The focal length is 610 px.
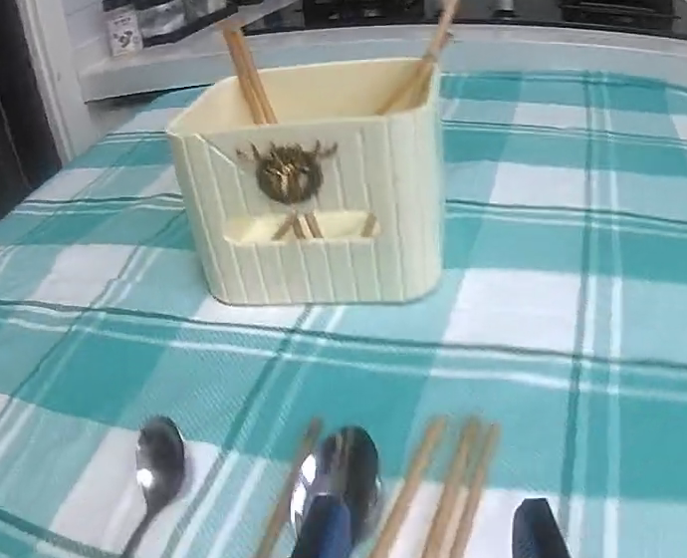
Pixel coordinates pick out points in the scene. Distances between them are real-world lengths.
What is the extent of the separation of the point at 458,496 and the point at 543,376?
8.9 centimetres

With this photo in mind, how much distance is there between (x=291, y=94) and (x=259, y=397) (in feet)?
0.743

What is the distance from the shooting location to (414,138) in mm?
322

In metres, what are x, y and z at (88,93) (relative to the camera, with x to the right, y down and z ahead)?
(-0.426, -0.312, 0.919)

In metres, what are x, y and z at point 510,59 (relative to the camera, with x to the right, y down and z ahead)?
(0.199, -0.278, 0.709)

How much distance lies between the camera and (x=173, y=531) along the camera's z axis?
0.262 m

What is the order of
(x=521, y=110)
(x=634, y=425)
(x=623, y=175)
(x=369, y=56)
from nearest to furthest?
(x=634, y=425)
(x=623, y=175)
(x=521, y=110)
(x=369, y=56)

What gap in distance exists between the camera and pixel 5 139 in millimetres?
951

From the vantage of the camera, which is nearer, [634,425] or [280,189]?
[634,425]

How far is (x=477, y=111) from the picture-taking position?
2.094 feet

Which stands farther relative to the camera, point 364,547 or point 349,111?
point 349,111

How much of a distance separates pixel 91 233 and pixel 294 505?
37.3cm

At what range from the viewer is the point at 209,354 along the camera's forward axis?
1.200 feet

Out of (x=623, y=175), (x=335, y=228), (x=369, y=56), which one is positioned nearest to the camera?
(x=335, y=228)

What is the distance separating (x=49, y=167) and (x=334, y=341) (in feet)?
2.652

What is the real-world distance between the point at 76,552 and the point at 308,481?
0.410 feet

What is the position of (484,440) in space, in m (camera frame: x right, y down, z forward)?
(0.067, 0.077, 0.280)

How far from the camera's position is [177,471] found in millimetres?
273

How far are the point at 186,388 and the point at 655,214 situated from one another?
36.1cm

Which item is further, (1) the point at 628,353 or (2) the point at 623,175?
(2) the point at 623,175

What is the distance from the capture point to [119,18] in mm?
896

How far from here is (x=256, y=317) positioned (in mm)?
390

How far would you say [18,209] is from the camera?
62.3 centimetres
